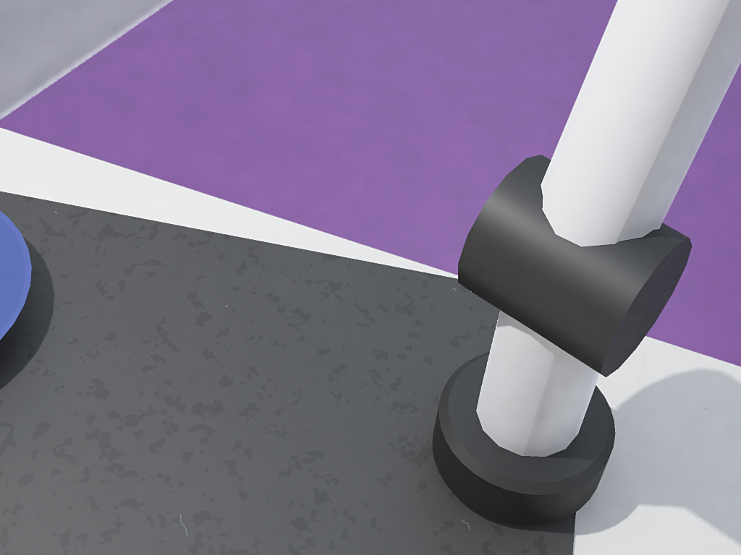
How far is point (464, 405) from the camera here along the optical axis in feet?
1.783

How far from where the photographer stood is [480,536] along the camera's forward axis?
21.13 inches

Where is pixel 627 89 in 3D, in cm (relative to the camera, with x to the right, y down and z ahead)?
(9.1, -6.7, 40.6)

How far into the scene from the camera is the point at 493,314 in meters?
0.630

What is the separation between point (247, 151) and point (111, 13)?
173.3 cm

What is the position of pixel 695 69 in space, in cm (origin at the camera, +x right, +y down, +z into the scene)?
(11.2, -7.2, 39.6)

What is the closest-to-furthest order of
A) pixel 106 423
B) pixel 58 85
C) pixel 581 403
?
pixel 581 403 → pixel 106 423 → pixel 58 85

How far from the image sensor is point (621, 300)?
427mm

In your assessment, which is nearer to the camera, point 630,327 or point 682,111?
point 682,111

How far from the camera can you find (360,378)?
0.594m

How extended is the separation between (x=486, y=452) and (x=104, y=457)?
0.182 metres

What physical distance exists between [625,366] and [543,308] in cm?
18.6

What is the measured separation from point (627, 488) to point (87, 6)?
1.547 ft

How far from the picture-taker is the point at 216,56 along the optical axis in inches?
79.61

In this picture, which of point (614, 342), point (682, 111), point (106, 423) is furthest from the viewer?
point (106, 423)

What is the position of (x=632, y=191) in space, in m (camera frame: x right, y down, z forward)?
(0.096, -0.032, 0.422)

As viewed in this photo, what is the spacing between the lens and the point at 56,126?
1.867 meters

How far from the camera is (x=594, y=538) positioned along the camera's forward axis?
54.2 cm

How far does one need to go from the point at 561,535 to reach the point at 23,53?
45.0cm

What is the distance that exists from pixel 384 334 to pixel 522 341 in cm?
14.9

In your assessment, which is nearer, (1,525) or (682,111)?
(682,111)

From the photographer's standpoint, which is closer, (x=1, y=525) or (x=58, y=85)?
(x=1, y=525)

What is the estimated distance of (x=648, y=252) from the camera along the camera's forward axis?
1.412ft
